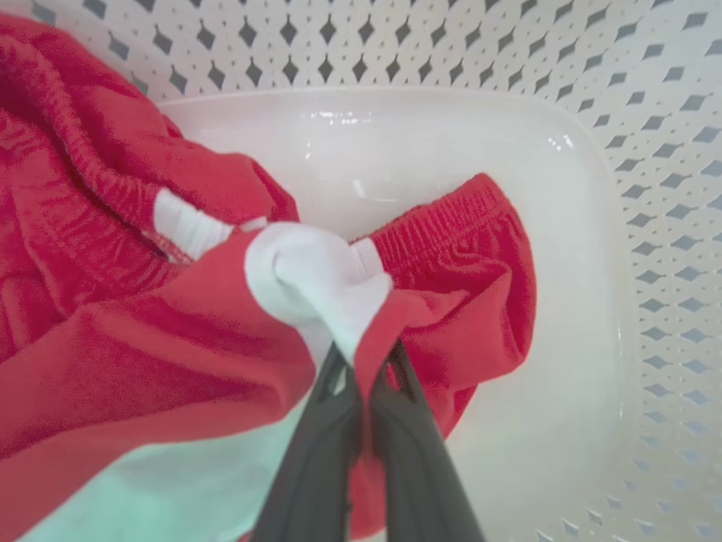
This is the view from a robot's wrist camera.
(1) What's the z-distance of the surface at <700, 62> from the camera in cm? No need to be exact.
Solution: 11cm
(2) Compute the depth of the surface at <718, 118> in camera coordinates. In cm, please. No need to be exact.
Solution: 11cm
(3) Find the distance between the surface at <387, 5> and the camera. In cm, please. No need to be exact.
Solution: 12cm
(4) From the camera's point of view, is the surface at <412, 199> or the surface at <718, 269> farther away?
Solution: The surface at <412, 199>
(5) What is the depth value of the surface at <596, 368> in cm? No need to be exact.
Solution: 17cm
